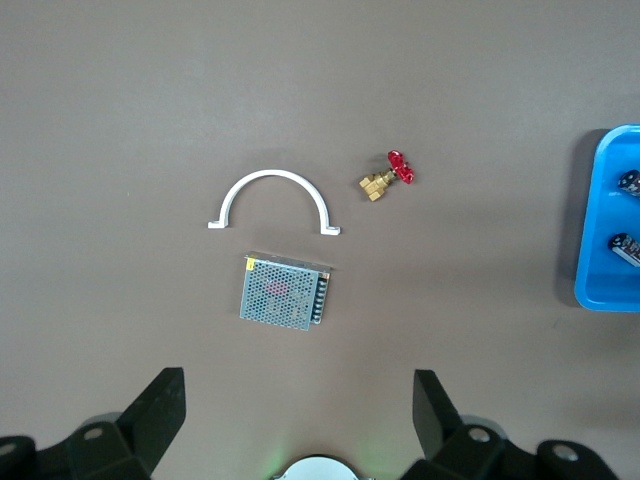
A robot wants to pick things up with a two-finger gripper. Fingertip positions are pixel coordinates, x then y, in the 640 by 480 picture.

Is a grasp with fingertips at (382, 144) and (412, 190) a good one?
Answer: Yes

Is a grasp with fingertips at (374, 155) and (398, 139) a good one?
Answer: No

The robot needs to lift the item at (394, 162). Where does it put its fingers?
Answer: [[386, 174], [410, 158]]

